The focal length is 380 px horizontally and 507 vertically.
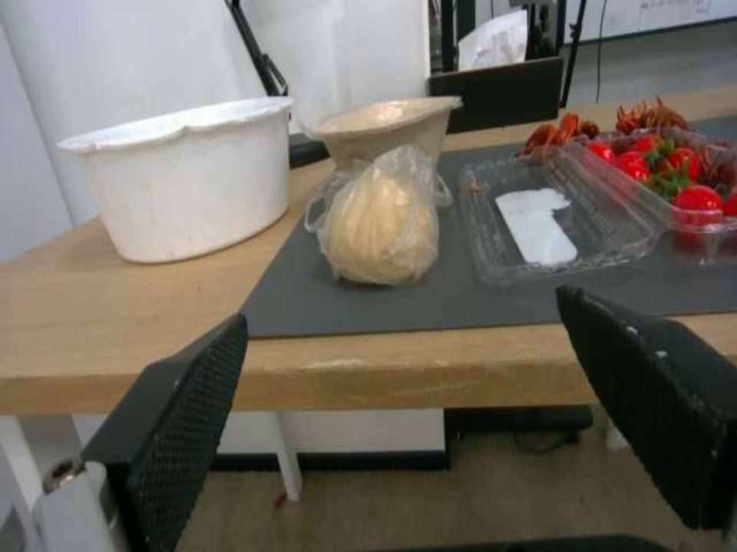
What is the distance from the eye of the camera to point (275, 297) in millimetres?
271

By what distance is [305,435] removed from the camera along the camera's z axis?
1.091m

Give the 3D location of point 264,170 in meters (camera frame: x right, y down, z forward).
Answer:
(-0.103, -0.082, 0.374)

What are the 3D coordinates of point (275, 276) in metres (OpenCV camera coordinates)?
(-0.074, -0.002, 0.300)

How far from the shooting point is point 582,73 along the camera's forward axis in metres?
2.399

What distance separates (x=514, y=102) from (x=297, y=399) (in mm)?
606

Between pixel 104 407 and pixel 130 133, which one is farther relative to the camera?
pixel 130 133

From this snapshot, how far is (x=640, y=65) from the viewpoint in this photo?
2376 millimetres

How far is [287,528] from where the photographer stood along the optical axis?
3.258 feet

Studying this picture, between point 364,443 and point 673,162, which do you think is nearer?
point 673,162

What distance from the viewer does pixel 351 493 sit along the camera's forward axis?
105.2cm

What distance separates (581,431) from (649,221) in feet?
3.544

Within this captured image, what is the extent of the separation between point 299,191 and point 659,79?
9.444 ft

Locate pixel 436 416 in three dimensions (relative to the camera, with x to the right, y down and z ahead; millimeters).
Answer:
(189, 283, 1027)

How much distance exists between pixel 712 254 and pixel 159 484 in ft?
0.966

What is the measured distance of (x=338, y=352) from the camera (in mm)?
213

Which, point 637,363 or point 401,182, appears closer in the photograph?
point 637,363

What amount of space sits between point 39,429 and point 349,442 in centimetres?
81.8

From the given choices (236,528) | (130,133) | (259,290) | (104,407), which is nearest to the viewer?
(104,407)

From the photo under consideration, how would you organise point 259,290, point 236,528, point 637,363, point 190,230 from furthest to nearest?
point 236,528
point 190,230
point 259,290
point 637,363

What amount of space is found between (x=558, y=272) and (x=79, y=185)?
1075 millimetres

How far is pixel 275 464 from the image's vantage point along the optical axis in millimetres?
1139

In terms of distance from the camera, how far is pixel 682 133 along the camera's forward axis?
34.4 cm
